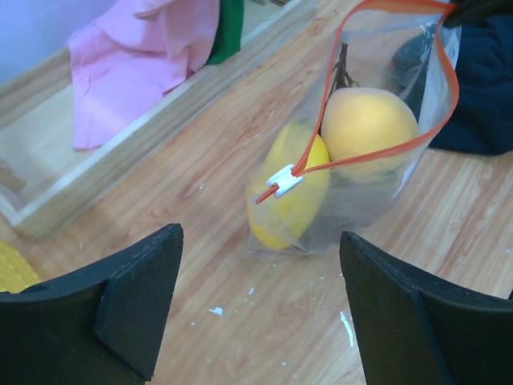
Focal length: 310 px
Please report the left/right offset of the yellow oval fruit @ (280, 220) from the gripper. Measure in mm. Roughly is fine. Tell me briefly.
Roughly 16 mm right for the yellow oval fruit @ (280, 220).
How far ahead of the fingertips, along the approach axis, is the yellow oval fruit @ (280, 220) in mm? Roughly is fine. Tell me briefly.
Roughly 80 mm ahead of the tips.
